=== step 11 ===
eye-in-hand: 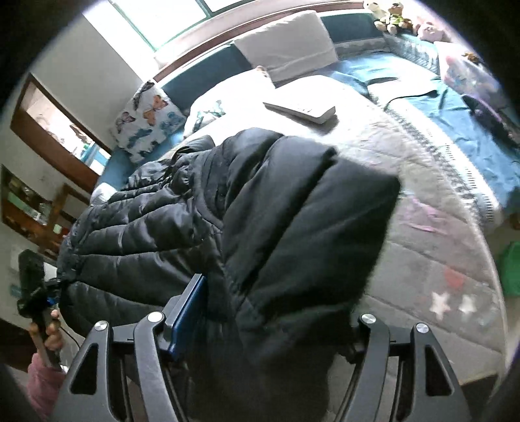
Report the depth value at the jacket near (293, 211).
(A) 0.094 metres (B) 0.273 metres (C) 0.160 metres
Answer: (A)
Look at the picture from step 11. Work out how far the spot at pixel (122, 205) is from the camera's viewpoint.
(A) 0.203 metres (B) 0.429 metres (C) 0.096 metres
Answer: (A)
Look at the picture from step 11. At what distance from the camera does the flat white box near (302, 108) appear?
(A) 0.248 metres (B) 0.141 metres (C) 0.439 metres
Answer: (A)
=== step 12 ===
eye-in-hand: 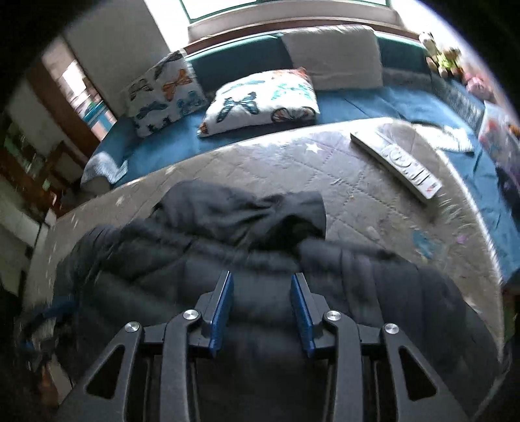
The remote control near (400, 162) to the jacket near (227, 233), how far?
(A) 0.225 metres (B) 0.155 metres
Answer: (A)
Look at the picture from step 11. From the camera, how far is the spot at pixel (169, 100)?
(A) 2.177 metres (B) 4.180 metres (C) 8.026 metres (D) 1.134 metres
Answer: (D)
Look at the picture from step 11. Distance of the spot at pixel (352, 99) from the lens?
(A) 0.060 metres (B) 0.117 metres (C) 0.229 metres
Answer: (C)
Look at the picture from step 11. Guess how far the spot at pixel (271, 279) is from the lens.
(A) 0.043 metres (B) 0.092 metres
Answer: (B)
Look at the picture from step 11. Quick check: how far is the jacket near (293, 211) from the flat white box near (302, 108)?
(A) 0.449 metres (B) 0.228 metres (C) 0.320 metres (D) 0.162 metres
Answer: (B)
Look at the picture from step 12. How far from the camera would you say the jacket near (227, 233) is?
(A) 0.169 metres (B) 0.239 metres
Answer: (A)
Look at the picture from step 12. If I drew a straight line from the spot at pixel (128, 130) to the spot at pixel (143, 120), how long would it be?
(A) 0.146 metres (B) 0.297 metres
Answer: (A)
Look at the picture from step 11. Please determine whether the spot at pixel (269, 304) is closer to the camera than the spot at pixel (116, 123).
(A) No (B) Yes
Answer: (B)
